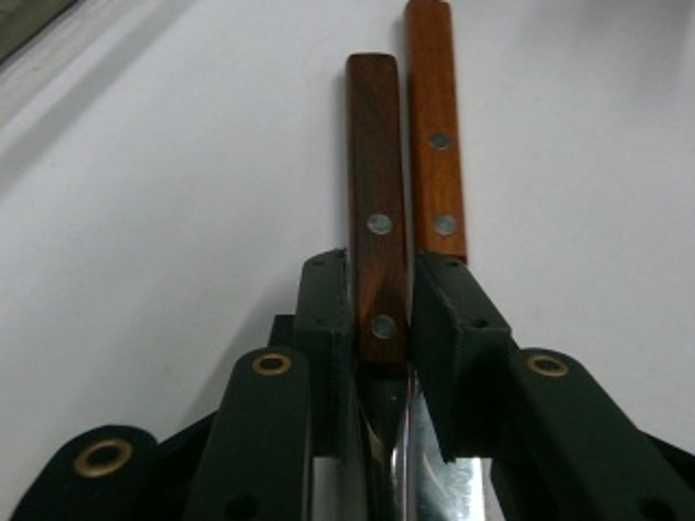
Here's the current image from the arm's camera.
Find the depth of the spot at pixel <667, 48>. (in cm) Digits only.
17.4
Give an estimate of the distance between the spot at pixel <285, 211> and the darker wooden-handled knife located at <378, 218>. (in cm) Digits only.
3.5
Estimate the camera's range to the darker wooden-handled knife located at <378, 218>. (in cm) Digits only.
10.1
I'd like the distance from the camera to the spot at pixel <459, 157>. (in cm) Digits only.
12.9
Which of the spot at pixel <48, 389> and the spot at pixel <285, 211> is at the front, depth-wise?
spot at pixel <48, 389>
